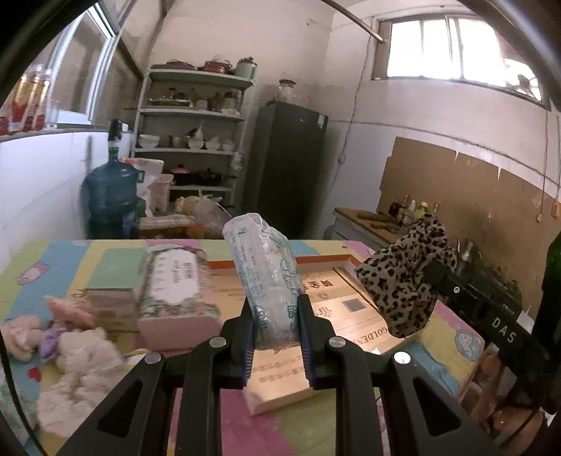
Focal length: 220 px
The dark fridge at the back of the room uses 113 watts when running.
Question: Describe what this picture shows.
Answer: A black gripper reaches over a colourful table holding an open shallow box and wrapped packages, with shelves, a water jug and a dark fridge behind.

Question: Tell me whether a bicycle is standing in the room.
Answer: No, there is no bicycle in view.

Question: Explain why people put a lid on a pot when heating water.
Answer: A lid traps heat and steam, so the water warms up faster.

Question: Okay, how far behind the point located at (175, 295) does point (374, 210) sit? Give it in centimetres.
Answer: about 145.8 centimetres

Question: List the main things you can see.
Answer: Gripper, shallow box, wrapped packages, crumpled bags, water jug, shelves, dark fridge, windows.

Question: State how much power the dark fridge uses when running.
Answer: The dark fridge uses 113 watts when running.

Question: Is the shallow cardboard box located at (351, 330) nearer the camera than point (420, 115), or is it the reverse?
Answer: the shallow cardboard box located at (351, 330)

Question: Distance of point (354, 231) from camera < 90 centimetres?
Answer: no

